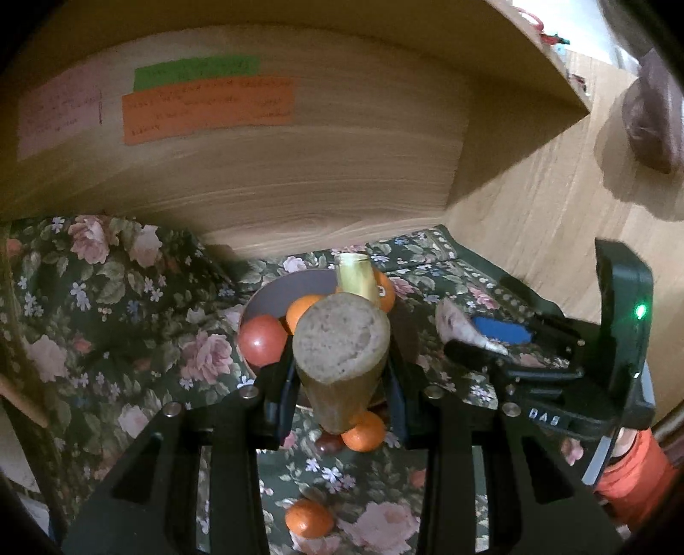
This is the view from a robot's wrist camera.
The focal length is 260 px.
Depth-wise, of the spot at <272, 225> and the spot at <356, 223>, the nearer is the spot at <272, 225>.
The spot at <417, 360> is at a depth of 274mm.
The spot at <307, 431> appears at a camera distance of 199mm.
In the real scene, the spot at <347, 184> and the spot at <494, 137> are separated by 267mm, point to point.
The distance between the lens and the spot at <130, 215> is 241mm.
As far as I can tell, the spot at <347, 184> is 366mm from the camera.
